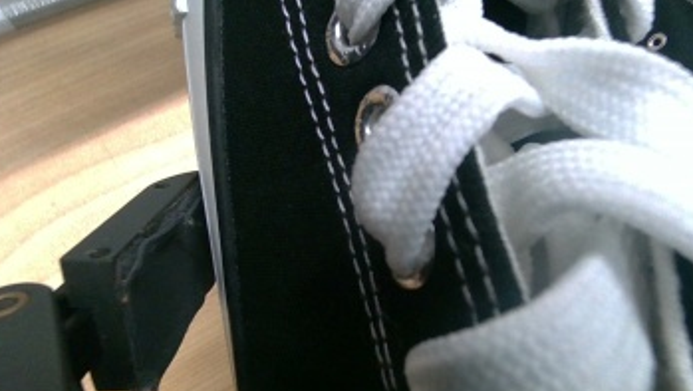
How far apart are the surface at (x=336, y=340) and the surface at (x=30, y=272) in real space, point to point? Tell me briefly. Answer: roughly 6.3 inches
How far apart are the surface at (x=28, y=70) and the surface at (x=294, y=225) in real space, point to point? Tell me briefly. Answer: roughly 7.2 inches
How far apart are the surface at (x=62, y=223) and the surface at (x=368, y=378) in real space, point to point? Tell me briefly. Answer: roughly 6.5 inches
I'm trying to figure out how much farther back the surface at (x=30, y=272) is than the surface at (x=336, y=340). Any idea? Tell me briefly. Answer: Estimated 4.0 inches.
Distance of the surface at (x=28, y=70) from the lens? Answer in a sentence. Answer: I'd estimate 7.5 inches.
How far away does the surface at (x=100, y=44) sit from the point where this was shot? Tell me briefly. Answer: 7.9 inches.
is the surface at (x=294, y=225) behind the surface at (x=62, y=223) depth-wise
Write 1 for yes and 0 for no. Answer: 0
